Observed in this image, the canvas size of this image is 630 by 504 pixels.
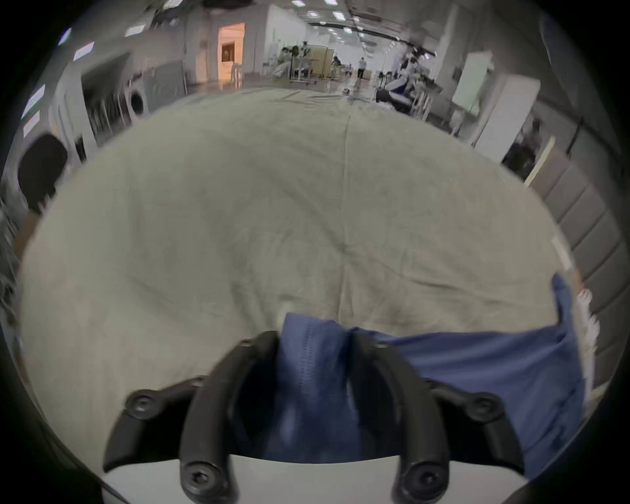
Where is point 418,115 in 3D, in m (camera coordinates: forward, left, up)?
(2.626, -2.004, 2.688)

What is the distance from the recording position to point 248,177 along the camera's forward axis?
0.167m

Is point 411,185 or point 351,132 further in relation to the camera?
point 351,132

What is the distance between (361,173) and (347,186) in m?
0.034

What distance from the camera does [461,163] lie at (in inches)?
11.17

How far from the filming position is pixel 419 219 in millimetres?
158

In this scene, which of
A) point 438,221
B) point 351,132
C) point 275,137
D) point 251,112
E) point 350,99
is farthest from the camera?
point 350,99

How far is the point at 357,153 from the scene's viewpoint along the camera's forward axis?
0.712 feet

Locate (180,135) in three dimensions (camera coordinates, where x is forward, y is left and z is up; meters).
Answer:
(0.242, 0.251, 0.219)

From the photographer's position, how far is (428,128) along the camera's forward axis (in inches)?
15.83

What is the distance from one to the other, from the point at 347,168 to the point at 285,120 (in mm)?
182

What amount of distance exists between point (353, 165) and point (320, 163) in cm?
3.9

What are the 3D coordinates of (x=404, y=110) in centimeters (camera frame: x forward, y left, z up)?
(252.0, -163.4, 261.5)

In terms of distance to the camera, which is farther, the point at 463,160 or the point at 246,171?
the point at 463,160

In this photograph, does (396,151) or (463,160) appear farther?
(463,160)

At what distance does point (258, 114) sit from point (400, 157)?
276mm

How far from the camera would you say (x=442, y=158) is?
27.1 cm

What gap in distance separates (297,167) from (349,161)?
0.064 meters

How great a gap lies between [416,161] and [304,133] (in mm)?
173

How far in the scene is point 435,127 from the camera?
1.439 feet

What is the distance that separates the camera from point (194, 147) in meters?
0.207

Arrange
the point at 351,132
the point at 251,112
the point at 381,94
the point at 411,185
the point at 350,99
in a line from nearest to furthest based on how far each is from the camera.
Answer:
the point at 411,185 → the point at 351,132 → the point at 251,112 → the point at 350,99 → the point at 381,94

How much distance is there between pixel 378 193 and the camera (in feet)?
0.560
